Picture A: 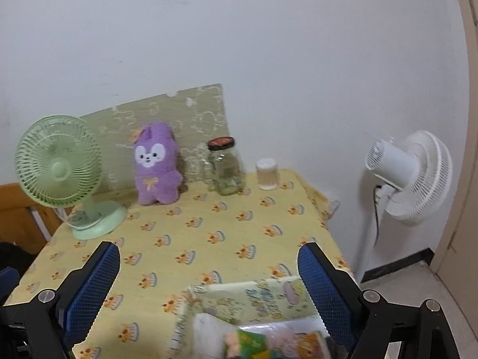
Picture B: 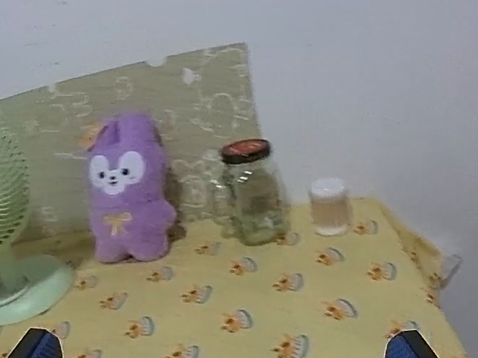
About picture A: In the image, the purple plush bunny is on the left.
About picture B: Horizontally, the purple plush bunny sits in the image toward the left.
